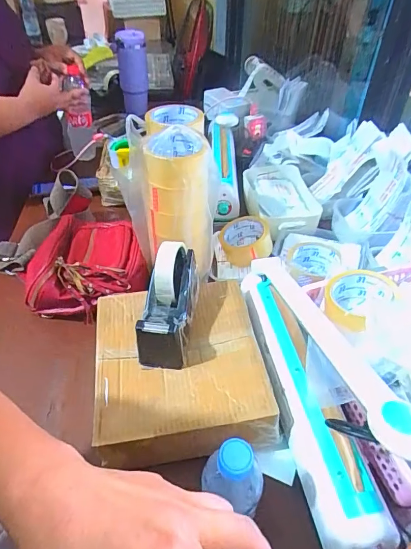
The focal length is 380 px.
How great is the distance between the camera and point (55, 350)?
2.052ft

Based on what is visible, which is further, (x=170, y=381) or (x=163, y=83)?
(x=163, y=83)

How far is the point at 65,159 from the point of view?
43.16 inches

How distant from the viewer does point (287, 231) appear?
0.800m

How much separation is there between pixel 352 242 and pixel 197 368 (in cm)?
46.8

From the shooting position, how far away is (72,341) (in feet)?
2.071

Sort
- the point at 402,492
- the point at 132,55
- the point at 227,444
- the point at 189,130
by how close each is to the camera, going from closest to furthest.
the point at 227,444
the point at 402,492
the point at 189,130
the point at 132,55

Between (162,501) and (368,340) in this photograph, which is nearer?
(162,501)

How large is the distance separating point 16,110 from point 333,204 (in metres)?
0.703

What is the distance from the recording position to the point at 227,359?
0.510 meters

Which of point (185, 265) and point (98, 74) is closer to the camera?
point (185, 265)

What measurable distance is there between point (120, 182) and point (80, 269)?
0.520ft

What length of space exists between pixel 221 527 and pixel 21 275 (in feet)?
2.050

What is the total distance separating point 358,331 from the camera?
46.9 cm

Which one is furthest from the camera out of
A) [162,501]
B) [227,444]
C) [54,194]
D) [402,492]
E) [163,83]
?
[163,83]

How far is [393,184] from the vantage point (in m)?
0.716

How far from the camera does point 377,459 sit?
1.504ft

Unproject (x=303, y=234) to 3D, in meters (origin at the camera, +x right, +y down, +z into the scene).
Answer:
(0.209, -0.086, 0.804)

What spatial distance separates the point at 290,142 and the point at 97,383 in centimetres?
72.9

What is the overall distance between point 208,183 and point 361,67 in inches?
28.98

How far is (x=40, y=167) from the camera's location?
3.687ft

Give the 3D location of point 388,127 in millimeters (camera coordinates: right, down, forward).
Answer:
(388, -312, 803)

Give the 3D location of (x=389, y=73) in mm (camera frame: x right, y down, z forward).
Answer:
(357, -390, 738)
